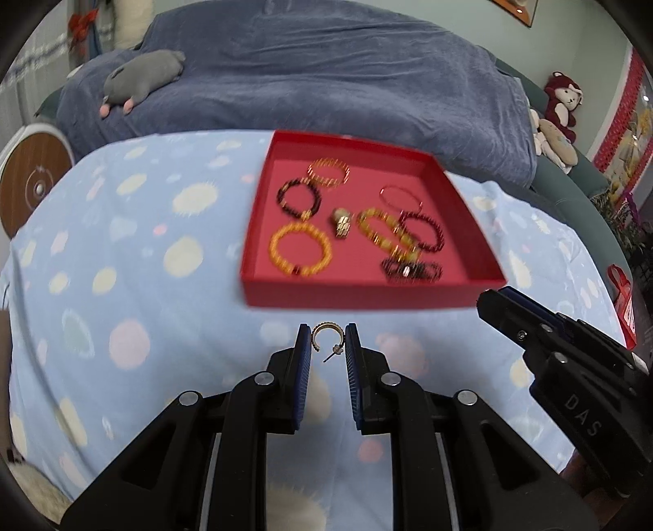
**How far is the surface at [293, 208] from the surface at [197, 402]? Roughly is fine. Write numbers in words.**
twenty-four centimetres

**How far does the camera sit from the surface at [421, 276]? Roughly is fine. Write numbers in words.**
twenty-four centimetres

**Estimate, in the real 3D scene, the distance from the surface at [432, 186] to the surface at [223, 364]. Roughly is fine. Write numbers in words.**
thirty-five centimetres

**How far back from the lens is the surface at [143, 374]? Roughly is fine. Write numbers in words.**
fifteen centimetres

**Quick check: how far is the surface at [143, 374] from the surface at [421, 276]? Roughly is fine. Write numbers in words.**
twenty-seven centimetres

